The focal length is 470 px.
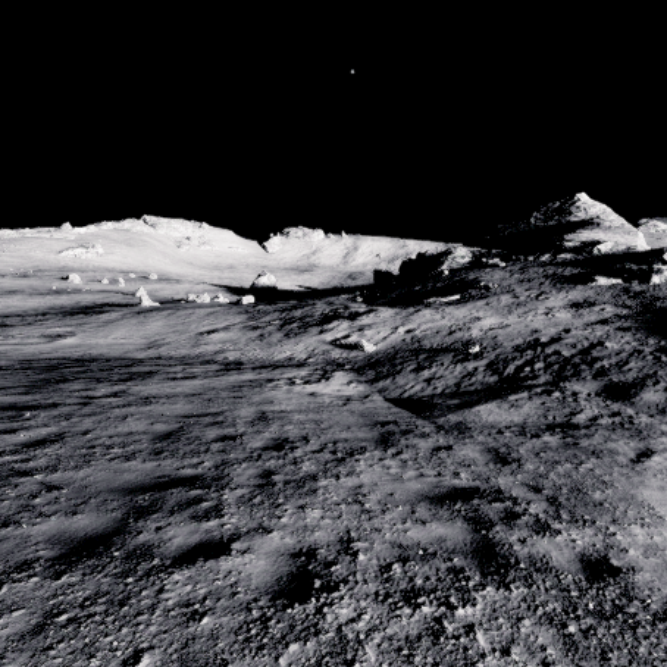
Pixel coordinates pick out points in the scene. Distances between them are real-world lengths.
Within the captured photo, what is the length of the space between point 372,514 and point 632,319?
2577cm

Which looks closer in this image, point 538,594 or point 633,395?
point 538,594

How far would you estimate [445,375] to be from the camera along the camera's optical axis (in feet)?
58.6

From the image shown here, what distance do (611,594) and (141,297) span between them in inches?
1534

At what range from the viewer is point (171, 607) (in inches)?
150

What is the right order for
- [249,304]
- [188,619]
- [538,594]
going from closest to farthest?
[188,619] → [538,594] → [249,304]

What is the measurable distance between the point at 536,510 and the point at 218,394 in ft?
28.1

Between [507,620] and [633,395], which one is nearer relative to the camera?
[507,620]

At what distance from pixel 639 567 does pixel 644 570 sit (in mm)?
63

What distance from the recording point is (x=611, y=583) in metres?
5.11

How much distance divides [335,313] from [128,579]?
26.0 meters

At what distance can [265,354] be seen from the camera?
71.9ft

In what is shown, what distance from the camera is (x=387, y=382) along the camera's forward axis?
1765 cm

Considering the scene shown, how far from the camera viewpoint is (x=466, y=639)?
3908mm

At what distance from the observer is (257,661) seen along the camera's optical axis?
334cm

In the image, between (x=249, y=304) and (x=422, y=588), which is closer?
(x=422, y=588)

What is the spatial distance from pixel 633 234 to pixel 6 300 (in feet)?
209

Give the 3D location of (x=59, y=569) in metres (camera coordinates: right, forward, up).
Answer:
(-2.51, 4.16, -2.15)

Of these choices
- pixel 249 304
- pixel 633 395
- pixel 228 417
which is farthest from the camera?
pixel 249 304

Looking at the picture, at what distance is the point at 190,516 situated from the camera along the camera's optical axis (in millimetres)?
5427

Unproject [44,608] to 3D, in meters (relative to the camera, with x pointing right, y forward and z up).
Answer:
(-2.30, 3.61, -2.18)

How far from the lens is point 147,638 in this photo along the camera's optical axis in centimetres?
344

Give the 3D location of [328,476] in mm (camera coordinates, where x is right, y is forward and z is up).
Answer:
(-114, 7145, -2124)
